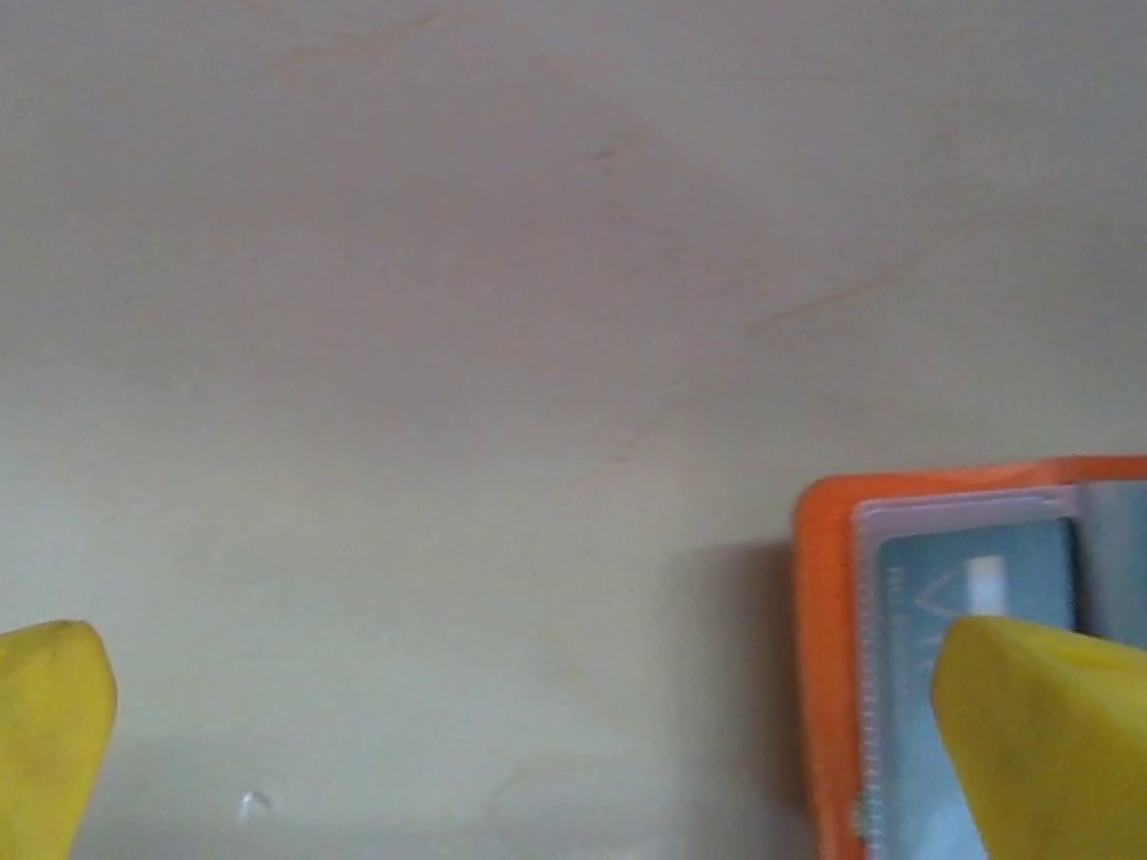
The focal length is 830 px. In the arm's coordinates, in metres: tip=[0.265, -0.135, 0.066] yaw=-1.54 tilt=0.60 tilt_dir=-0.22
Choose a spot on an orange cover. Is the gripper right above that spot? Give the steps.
Orange cover: at (829, 686)
Going straight down, the gripper lands at: (468, 590)
Offset right in the picture ≈ 0.056 m
Offset up in the picture ≈ -0.014 m
Picture right, in the arm's axes = (cos(yaw), sin(yaw)) = (cos(-1.54), sin(-1.54)) = (0.031, -1.000)
Picture up, in the arm's axes = (-sin(yaw), cos(yaw)) = (1.000, 0.031)
Move = offset right × picture right + offset up × picture up = 0.056 × (0.031, -1.000) + (-0.014) × (1.000, 0.031) = (-0.012, -0.056) m
New position = tip + move = (0.265, -0.135) + (-0.012, -0.056) = (0.253, -0.191) m
Length of the move = √((-0.012)² + (-0.056)²) = 0.057 m
Lined up (within 0.02 m)? 0.057 ≥ 0.02, so no
